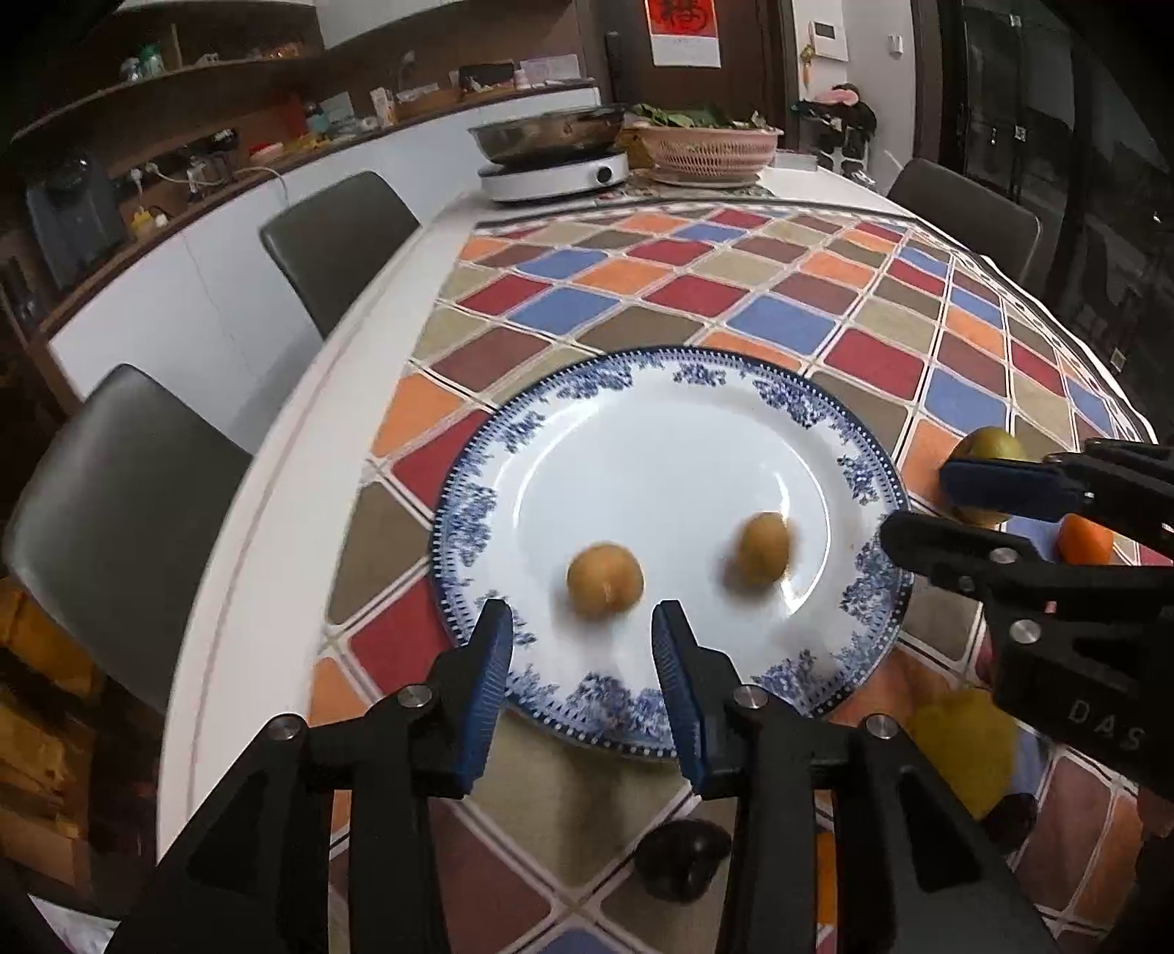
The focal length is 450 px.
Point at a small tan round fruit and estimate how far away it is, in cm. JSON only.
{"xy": [605, 581], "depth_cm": 15.9}
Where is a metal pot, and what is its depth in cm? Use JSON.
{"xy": [569, 133], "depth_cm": 49.1}
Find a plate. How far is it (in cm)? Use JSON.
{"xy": [654, 452], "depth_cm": 21.9}
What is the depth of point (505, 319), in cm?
33.8
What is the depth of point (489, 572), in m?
0.183
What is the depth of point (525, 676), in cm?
15.1
